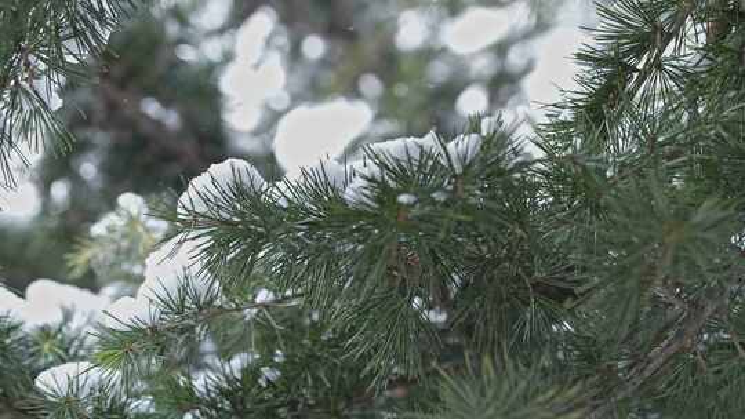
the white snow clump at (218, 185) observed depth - 900 mm
